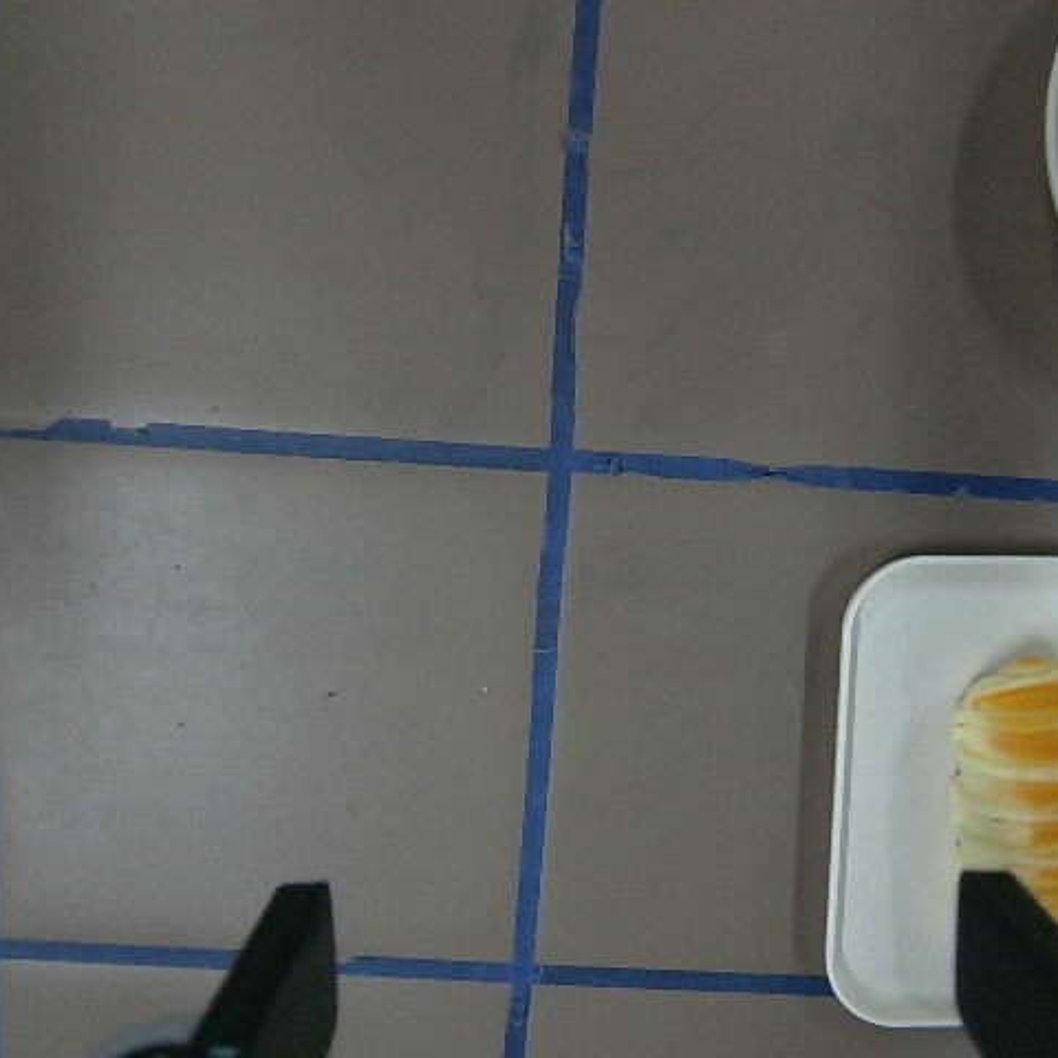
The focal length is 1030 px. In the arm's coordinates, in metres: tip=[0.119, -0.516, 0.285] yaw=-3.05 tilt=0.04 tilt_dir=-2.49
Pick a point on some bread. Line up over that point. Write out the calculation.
Bread: at (1034, 783)
Spot straight below the gripper: (571, 601)
Error right in the image ≈ 0.188 m
Error up in the image ≈ -0.075 m
Image right, in the arm's axes = (cos(yaw), sin(yaw)) = (cos(-3.05), sin(-3.05)) = (-0.996, -0.091)
Image up, in the arm's axes = (-sin(yaw), cos(yaw)) = (0.091, -0.996)
Move = error right × image right + error up × image up = 0.188 × (-0.996, -0.091) + (-0.075) × (0.091, -0.996) = (-0.194, 0.058) m
Goal = tip + move = (0.119, -0.516) + (-0.194, 0.058) = (-0.075, -0.458) m
Distance to move = √((-0.194)² + 0.058²) = 0.202 m
Lined up before the move (within 0.02 m)? 0.202 ≥ 0.02, so no
